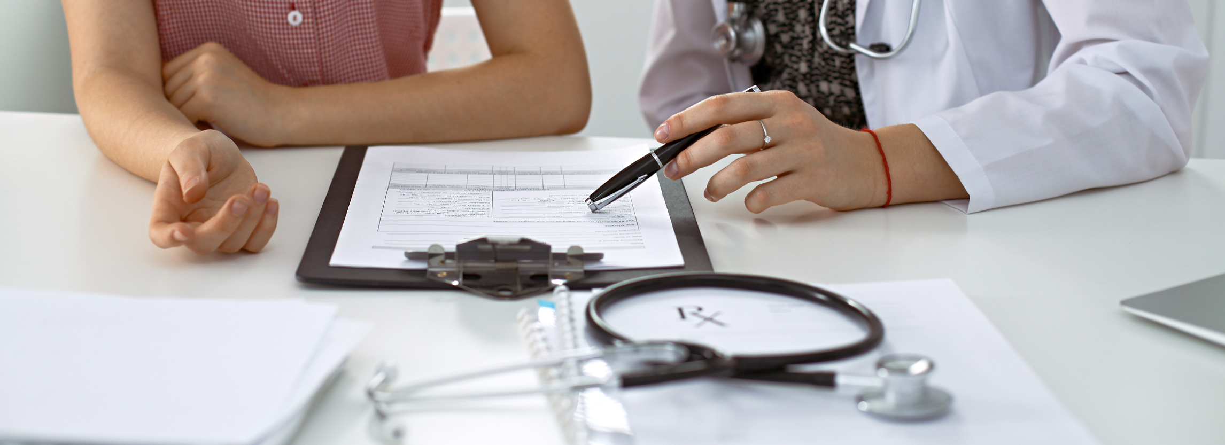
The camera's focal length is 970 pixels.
Input: How far is the metal clipboard clip at <502, 266> from where the picture was taken? Use inches.
Output: Roughly 20.3 inches
Input: How wide do my fingers need to spread to hold the black pen at <644, 168>? Use inches.
Output: Roughly 0.5 inches
Input: What's the depth of the black pen at <644, 168> in this frame? Use inches.
Output: Roughly 23.8 inches
Input: Compute the real length of the metal clipboard clip at <502, 266>. Use inches.
Output: Roughly 4.2 inches
